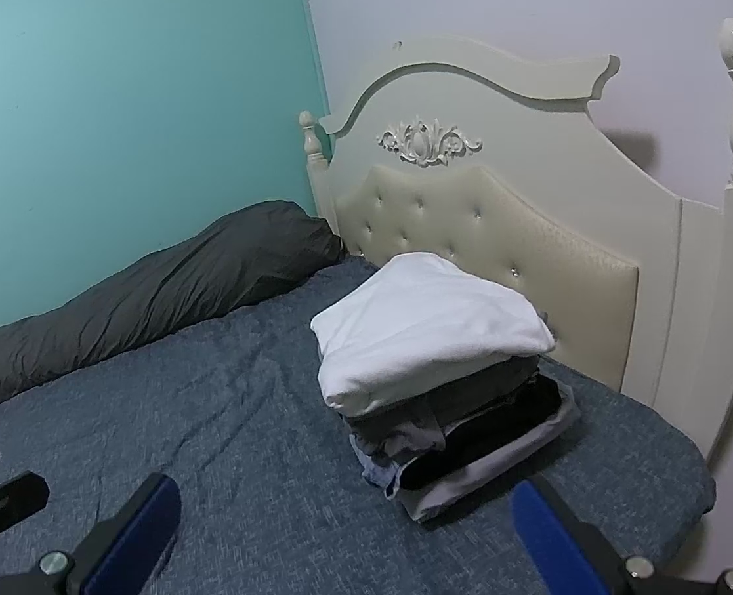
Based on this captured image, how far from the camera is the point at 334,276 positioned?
1336 millimetres

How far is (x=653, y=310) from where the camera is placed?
50.4 centimetres

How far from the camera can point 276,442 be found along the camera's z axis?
652mm

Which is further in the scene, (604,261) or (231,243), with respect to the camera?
(231,243)

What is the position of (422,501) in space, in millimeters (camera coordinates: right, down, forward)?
(67, 230, 423)

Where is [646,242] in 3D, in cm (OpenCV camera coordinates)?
(40.0, -9.5, 48.5)

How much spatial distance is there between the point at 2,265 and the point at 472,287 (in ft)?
5.382

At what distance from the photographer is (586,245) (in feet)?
1.911

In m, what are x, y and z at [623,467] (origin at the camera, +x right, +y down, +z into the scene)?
(0.352, 0.212, 0.438)

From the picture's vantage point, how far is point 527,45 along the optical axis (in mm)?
653

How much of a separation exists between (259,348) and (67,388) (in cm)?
62.5

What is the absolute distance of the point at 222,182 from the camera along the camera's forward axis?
1.490m

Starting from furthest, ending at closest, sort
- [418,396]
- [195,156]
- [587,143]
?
[195,156], [587,143], [418,396]

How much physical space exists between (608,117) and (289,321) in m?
0.922

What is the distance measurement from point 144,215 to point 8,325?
26.92 inches

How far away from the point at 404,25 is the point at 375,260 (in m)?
0.746

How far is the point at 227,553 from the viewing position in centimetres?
44.0

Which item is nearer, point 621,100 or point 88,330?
point 621,100

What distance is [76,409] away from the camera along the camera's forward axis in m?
0.834

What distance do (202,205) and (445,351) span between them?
1364 millimetres

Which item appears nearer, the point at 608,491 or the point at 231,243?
the point at 608,491

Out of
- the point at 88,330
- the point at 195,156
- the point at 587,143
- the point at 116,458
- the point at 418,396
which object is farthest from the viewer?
the point at 195,156

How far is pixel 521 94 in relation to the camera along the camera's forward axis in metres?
0.585
